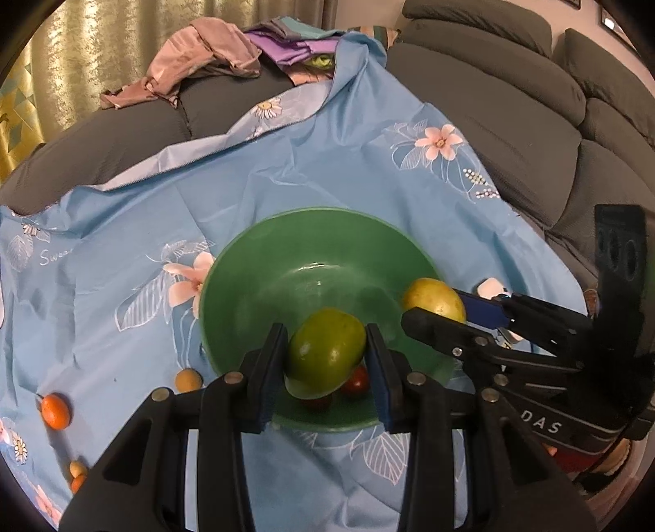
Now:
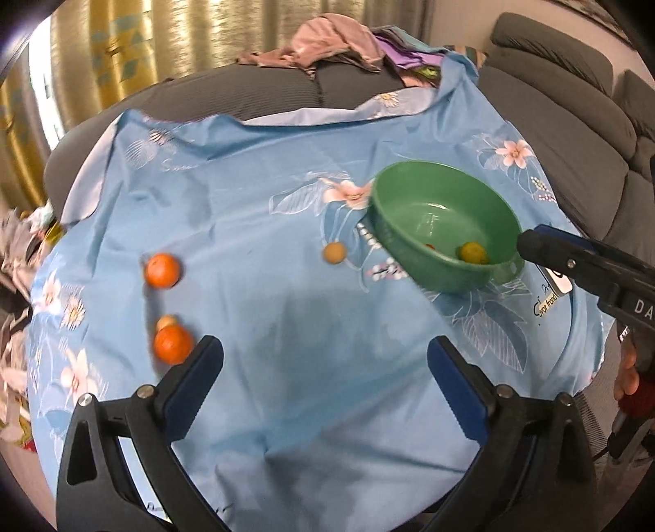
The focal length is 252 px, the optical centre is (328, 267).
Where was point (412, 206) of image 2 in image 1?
[285, 277]
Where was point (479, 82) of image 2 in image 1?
[388, 63]
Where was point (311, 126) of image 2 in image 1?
[178, 168]
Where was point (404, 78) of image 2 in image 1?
[292, 75]
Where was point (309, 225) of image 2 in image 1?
[161, 338]
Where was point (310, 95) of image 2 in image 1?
[177, 127]
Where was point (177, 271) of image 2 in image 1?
[66, 410]
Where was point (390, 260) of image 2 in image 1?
hidden
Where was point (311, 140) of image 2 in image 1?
[177, 188]
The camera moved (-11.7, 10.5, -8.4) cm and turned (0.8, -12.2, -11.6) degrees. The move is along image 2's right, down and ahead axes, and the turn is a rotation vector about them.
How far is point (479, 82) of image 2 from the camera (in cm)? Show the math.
Same point in image 1: (388, 63)
Lens distortion: too large to triangulate
Depth by eye ≈ 56.9 cm
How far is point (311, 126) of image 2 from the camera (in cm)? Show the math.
Same point in image 1: (178, 168)
Lens distortion: too large to triangulate
Depth by eye ≈ 54.5 cm
